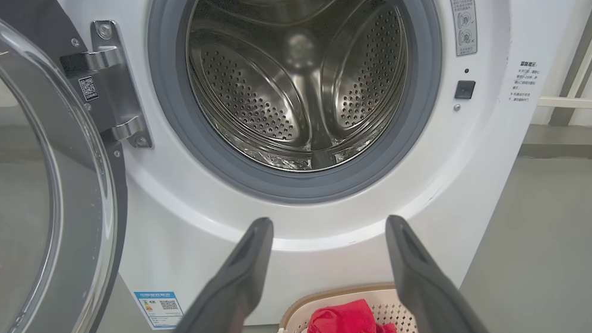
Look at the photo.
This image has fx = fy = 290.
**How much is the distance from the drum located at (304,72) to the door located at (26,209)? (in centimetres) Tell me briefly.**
Between the drum located at (304,72) and the door located at (26,209), the distance is 50cm.

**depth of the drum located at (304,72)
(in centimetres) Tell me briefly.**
The range from the camera to the drum located at (304,72) is 62cm.

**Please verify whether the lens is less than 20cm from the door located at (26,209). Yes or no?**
no

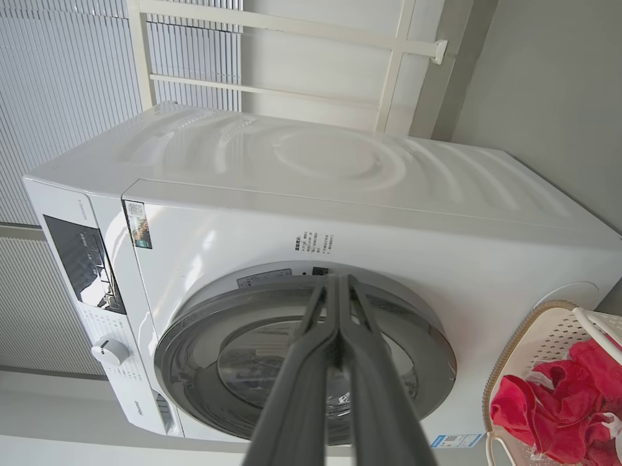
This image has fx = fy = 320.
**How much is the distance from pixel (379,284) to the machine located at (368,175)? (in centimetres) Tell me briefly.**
Between pixel (379,284) and the machine located at (368,175), the distance is 19cm.

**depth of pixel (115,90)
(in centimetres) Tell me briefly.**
The range from the camera to pixel (115,90) is 123cm.

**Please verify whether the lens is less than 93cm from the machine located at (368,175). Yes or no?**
yes

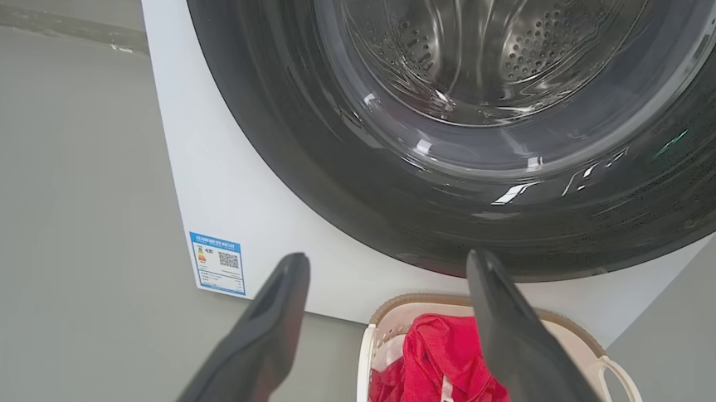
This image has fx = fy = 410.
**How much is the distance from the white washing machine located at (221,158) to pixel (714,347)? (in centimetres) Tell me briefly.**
Between the white washing machine located at (221,158) and pixel (714,347), the distance is 86cm.

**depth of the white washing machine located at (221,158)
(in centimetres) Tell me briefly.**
The range from the camera to the white washing machine located at (221,158) is 46cm.

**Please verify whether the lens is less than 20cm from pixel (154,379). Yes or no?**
no

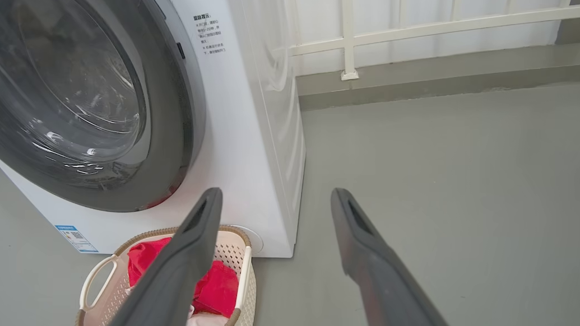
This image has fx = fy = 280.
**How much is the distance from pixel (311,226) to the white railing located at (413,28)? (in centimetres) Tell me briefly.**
Between pixel (311,226) and the white railing located at (413,28), the distance is 93cm.

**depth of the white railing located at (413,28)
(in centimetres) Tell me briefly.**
The range from the camera to the white railing located at (413,28) is 112cm.

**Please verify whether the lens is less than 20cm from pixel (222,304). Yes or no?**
no

